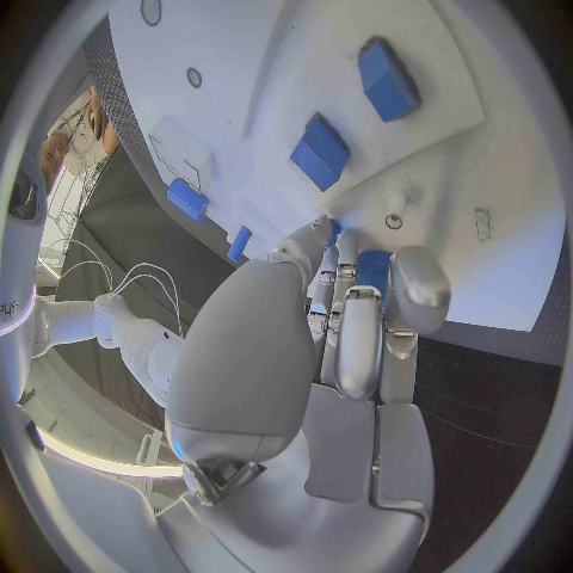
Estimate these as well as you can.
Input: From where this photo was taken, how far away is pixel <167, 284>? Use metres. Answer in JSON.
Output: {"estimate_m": 1.005}
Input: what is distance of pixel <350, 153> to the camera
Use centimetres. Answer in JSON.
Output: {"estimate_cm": 6.5}
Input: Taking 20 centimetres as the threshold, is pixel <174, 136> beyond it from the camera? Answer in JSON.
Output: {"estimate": false}
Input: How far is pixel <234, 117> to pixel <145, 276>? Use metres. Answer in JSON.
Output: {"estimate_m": 1.290}
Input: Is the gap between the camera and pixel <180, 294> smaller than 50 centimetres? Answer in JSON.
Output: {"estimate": false}
